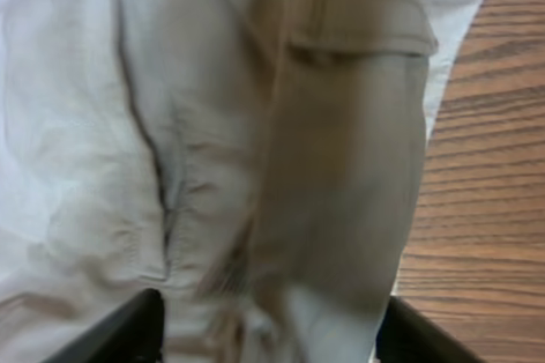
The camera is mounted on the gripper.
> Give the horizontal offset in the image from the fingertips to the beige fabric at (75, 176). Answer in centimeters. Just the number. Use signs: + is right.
-11.8
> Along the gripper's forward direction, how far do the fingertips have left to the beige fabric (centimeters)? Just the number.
13.0
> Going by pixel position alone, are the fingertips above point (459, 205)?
no
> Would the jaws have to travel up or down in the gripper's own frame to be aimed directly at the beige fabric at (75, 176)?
down
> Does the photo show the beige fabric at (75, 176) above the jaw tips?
yes
